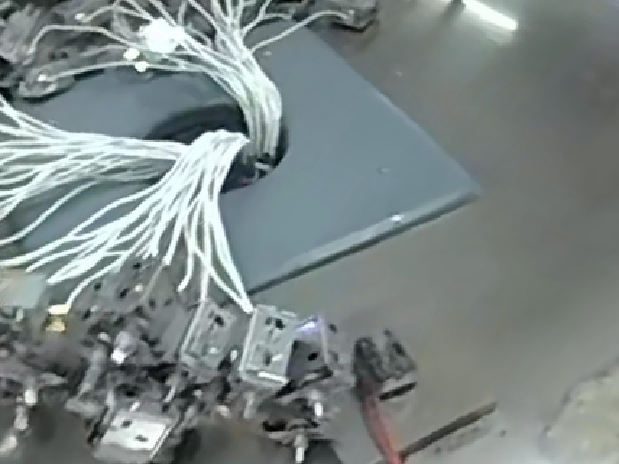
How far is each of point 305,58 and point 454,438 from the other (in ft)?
1.36

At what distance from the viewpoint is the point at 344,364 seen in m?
0.46

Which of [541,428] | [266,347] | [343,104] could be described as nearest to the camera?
[266,347]

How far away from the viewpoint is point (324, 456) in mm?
492

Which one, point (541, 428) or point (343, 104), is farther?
point (343, 104)

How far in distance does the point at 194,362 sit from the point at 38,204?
265mm

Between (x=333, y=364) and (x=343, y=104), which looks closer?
(x=333, y=364)

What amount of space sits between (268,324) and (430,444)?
0.437 ft

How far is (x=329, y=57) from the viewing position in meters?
0.79

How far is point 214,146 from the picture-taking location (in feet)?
2.02

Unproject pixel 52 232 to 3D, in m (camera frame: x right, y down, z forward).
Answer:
(-0.194, -0.001, 0.649)

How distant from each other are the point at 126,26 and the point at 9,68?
4.43 inches

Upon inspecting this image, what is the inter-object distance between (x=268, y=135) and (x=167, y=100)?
0.12 metres

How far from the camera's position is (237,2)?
31.55 inches

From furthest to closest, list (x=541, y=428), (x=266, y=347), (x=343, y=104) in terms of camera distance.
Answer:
1. (x=343, y=104)
2. (x=541, y=428)
3. (x=266, y=347)

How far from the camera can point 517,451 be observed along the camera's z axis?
494mm

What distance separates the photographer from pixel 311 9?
87.3 centimetres

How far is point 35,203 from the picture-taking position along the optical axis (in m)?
0.64

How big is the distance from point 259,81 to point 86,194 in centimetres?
16.6

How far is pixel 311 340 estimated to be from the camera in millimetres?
465

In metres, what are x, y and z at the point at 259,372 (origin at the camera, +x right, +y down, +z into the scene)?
(-0.024, 0.067, 0.423)

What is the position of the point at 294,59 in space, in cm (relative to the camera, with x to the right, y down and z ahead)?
(-1.5, -16.3, 79.6)
